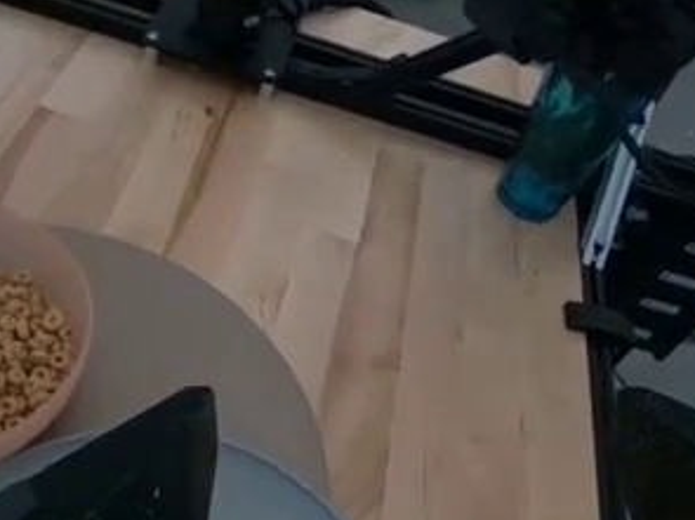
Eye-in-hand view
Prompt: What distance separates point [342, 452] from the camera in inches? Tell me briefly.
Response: 19.4 in or so.

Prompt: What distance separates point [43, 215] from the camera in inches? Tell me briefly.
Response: 22.0 in or so.

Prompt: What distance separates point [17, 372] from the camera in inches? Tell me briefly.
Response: 16.7 in or so.

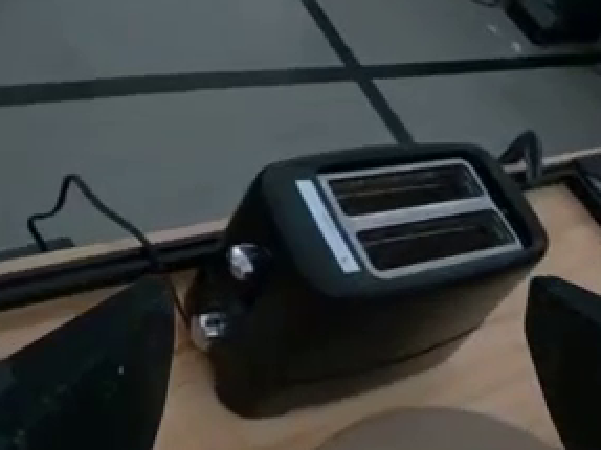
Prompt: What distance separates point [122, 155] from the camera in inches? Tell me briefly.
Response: 72.2 in or so.

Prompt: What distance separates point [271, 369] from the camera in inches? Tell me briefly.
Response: 18.5 in or so.

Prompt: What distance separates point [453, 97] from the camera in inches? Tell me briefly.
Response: 102.3 in or so.

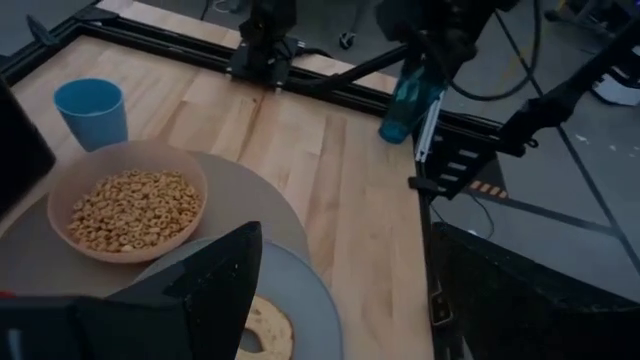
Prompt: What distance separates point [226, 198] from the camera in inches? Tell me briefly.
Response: 20.0 in or so.

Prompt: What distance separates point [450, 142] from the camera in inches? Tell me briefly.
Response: 30.4 in or so.

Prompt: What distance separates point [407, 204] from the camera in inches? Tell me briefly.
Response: 23.7 in or so.

